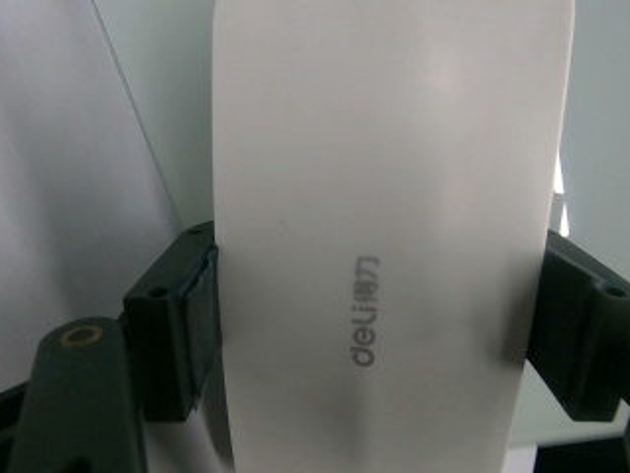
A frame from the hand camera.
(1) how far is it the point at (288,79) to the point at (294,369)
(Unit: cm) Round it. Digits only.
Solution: 6
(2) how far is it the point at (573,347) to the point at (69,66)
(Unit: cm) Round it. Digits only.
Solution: 12
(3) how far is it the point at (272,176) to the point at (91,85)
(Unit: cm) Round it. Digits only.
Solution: 5
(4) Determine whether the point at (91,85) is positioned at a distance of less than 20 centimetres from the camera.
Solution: yes
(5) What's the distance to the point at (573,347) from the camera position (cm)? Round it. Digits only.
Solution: 7
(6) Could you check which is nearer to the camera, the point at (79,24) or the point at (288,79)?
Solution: point at (288,79)
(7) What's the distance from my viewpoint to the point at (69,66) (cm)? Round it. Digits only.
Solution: 10
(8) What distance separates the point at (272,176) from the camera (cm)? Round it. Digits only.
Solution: 8
